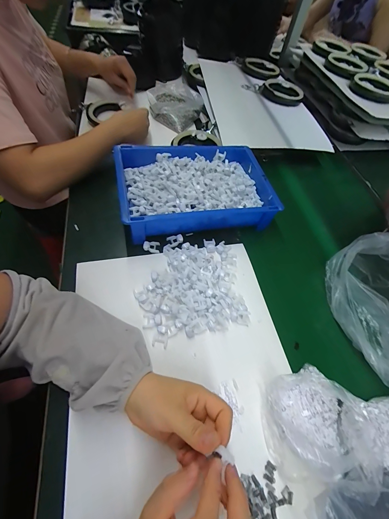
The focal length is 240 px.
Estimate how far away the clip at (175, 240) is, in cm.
45.9
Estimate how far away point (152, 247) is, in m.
0.44
